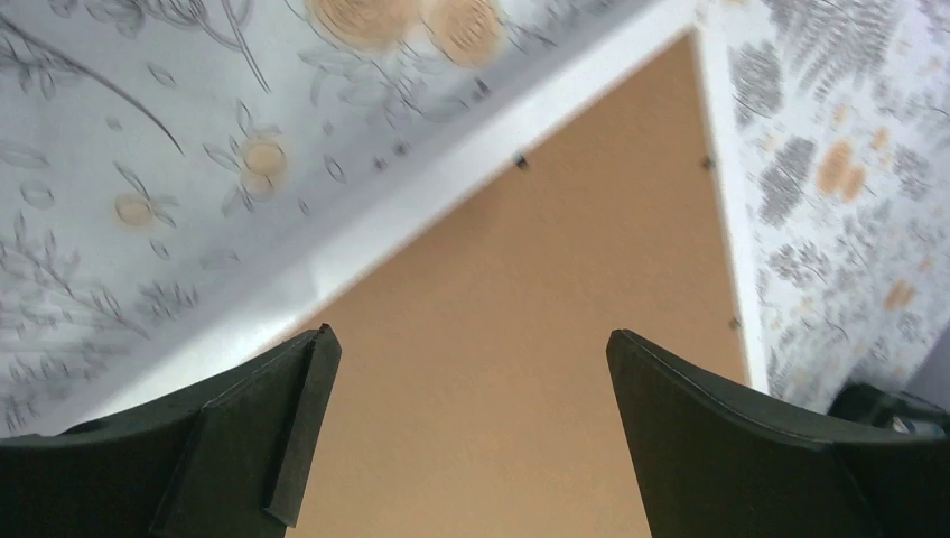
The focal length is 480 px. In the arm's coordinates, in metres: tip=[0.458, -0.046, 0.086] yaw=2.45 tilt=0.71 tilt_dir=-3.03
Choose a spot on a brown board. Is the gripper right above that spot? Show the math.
Brown board: at (612, 195)
Spot straight below the gripper: (390, 267)
Offset right in the picture ≈ 0.102 m
Offset up in the picture ≈ 0.024 m
Picture right, in the arm's axes = (cos(yaw), sin(yaw)) = (cos(2.45), sin(2.45)) = (-0.770, 0.638)
Picture up, in the arm's axes = (-sin(yaw), cos(yaw)) = (-0.638, -0.770)
Move = offset right × picture right + offset up × picture up = 0.102 × (-0.770, 0.638) + 0.024 × (-0.638, -0.770) = (-0.094, 0.047) m
New position = tip + move = (0.458, -0.046) + (-0.094, 0.047) = (0.364, 0.001) m
Length of the move = √((-0.094)² + 0.047²) = 0.105 m
Lined up (within 0.02 m)? 0.105 ≥ 0.02, so no
